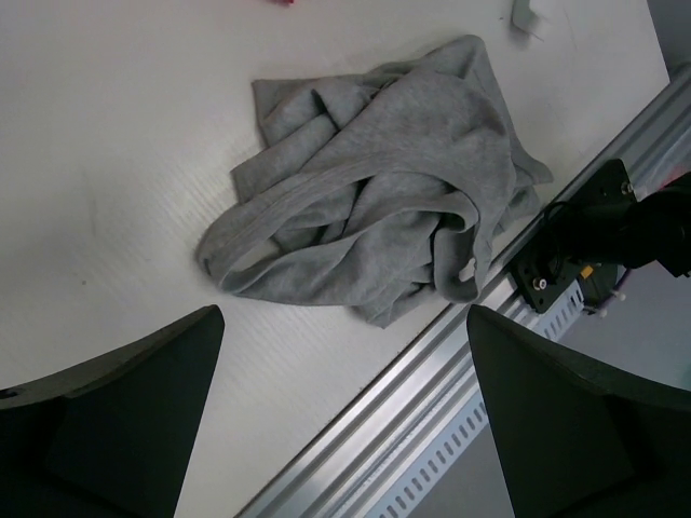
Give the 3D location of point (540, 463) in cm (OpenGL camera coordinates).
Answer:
(4.3, -4.5, -9.5)

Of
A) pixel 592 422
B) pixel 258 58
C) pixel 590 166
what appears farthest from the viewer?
pixel 590 166

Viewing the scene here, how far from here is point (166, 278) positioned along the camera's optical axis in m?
0.28

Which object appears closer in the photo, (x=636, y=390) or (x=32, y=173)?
(x=636, y=390)

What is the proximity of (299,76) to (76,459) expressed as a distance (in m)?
0.30

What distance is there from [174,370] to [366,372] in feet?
0.86

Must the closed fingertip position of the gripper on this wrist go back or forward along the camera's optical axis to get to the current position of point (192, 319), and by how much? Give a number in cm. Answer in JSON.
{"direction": "back", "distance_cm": 2.2}

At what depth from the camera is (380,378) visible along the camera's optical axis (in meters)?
0.37

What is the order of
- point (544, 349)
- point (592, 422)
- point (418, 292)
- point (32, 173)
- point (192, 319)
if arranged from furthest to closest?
1. point (418, 292)
2. point (32, 173)
3. point (192, 319)
4. point (544, 349)
5. point (592, 422)

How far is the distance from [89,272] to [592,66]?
51.8cm

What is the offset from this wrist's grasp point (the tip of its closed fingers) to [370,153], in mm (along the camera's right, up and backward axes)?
(17, 95, -144)

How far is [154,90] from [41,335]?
16.8 centimetres

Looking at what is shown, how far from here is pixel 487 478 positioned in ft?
1.43

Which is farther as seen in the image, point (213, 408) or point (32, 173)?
point (213, 408)

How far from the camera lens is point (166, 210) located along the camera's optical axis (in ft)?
0.92

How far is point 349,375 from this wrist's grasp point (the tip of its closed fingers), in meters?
0.21

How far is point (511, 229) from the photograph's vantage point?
0.42m

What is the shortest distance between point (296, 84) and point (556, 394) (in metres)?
0.28

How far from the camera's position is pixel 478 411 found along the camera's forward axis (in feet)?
1.37

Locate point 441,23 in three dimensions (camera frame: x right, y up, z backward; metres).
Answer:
(0.080, 0.210, -0.363)

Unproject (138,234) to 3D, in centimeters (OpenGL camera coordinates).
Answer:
(-13.6, 2.0, -27.3)

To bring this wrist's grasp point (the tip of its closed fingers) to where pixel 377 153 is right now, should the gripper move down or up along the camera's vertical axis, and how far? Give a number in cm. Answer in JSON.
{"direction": "up", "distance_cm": 9.5}

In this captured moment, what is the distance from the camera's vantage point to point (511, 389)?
0.365ft

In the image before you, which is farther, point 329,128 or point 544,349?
point 329,128

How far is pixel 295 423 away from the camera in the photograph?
33.3 cm

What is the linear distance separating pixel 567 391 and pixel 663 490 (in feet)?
0.08

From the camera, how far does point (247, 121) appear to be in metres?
0.30
